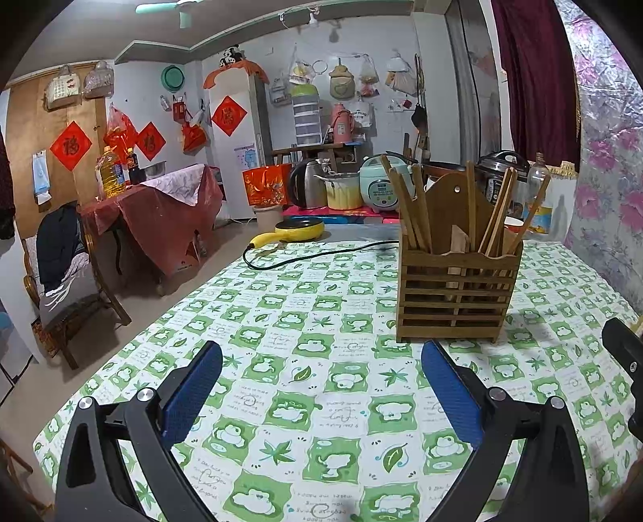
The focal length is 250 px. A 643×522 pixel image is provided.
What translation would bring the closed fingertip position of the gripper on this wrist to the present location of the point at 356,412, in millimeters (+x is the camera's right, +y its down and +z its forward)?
(32, 93, 71)

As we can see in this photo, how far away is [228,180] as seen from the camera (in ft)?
7.89

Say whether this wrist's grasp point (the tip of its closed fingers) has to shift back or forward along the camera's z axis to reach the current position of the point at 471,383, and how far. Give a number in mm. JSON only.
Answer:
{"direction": "back", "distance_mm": 64}

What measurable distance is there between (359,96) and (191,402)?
2608mm

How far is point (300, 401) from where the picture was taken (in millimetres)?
218

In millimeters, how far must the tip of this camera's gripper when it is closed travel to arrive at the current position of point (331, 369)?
144

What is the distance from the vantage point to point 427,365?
97mm

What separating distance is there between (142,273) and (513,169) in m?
2.45

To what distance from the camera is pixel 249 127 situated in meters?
2.03

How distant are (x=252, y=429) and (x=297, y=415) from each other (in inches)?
1.76

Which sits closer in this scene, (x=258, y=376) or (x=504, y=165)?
(x=258, y=376)

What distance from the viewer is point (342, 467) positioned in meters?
0.15

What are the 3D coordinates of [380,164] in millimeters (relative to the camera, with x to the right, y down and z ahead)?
(231, -435, 902)

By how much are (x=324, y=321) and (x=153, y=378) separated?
0.804 feet

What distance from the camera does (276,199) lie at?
1968 millimetres

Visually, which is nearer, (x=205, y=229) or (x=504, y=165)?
(x=504, y=165)

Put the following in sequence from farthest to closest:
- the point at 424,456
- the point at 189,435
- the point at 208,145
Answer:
the point at 208,145 > the point at 189,435 > the point at 424,456

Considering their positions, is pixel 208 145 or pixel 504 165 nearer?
pixel 504 165

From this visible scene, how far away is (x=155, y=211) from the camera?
3.993 feet

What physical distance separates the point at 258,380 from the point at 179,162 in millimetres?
2950

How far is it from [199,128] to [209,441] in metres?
3.07

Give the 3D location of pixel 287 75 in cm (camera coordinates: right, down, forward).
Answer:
(-36.8, -204.4, 192.6)

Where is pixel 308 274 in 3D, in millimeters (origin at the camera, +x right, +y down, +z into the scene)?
(-28, 0, 481)

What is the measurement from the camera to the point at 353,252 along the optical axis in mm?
571

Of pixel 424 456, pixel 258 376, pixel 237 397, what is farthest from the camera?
pixel 258 376

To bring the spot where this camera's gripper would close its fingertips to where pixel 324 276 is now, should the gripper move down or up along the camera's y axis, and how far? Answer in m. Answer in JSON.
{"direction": "up", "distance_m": 0.030}

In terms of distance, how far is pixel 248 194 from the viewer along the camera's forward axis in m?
2.05
